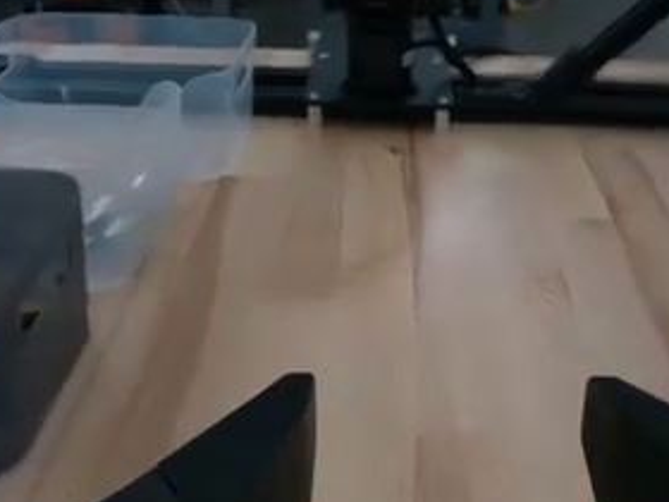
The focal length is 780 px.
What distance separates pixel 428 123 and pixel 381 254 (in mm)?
219

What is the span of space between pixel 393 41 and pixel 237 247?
257 millimetres

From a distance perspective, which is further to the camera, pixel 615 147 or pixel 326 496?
pixel 615 147

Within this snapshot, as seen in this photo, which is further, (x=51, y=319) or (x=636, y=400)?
(x=51, y=319)

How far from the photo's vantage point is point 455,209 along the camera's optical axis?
0.536 metres

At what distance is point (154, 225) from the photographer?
498 mm

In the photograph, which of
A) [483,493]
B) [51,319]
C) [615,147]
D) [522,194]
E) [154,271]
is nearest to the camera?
[483,493]

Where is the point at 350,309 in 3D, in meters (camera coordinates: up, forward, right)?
(-0.033, 0.436, 0.009)

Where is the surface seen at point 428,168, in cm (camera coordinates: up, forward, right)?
(6.3, 59.3, 7.3)

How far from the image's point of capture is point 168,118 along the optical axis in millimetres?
500

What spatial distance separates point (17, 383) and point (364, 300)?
0.191 meters

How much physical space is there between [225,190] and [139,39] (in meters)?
0.195

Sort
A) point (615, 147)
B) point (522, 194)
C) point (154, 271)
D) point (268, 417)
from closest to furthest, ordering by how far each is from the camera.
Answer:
point (268, 417) < point (154, 271) < point (522, 194) < point (615, 147)

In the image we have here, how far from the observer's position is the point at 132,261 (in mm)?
469

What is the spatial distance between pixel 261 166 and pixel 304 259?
0.139 metres

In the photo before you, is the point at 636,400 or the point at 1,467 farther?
the point at 1,467

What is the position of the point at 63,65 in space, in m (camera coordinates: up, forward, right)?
(0.155, 0.672, -0.226)

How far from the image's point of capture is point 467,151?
0.619m

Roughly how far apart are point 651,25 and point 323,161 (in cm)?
29.6

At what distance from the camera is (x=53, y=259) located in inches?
14.01

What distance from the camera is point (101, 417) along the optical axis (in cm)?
36.4

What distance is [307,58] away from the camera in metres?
0.768

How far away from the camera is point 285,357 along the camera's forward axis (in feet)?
1.315
